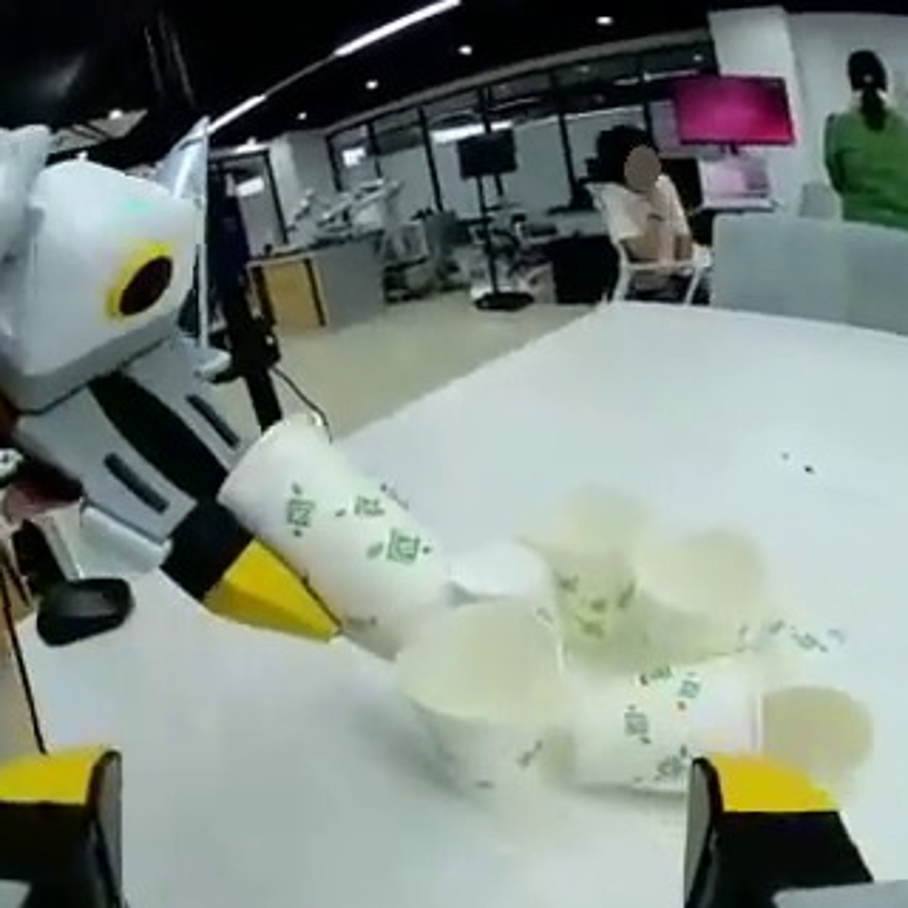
Question: Can you estimate how wide the paper cup located at column 299, row 495 actually is?
A. 84 mm B. 45 mm
Answer: B. 45 mm

Question: How big is the paper cup located at column 299, row 495 along its longest side?
A. 40 mm B. 86 mm C. 19 mm
Answer: B. 86 mm

